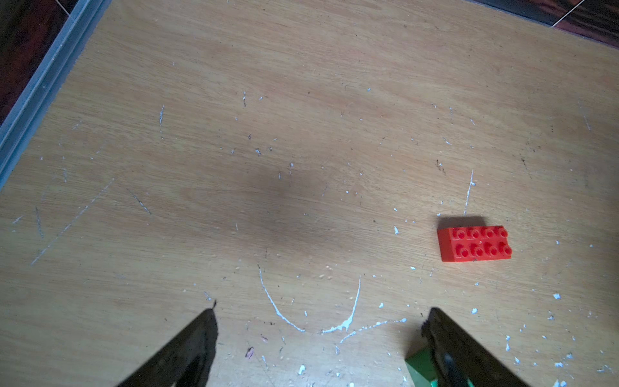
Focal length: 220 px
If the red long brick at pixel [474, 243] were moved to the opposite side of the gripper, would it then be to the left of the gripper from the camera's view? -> yes
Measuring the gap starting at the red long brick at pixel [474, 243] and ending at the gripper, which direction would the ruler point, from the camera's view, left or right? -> left
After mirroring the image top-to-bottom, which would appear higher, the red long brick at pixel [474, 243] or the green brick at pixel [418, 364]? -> the green brick
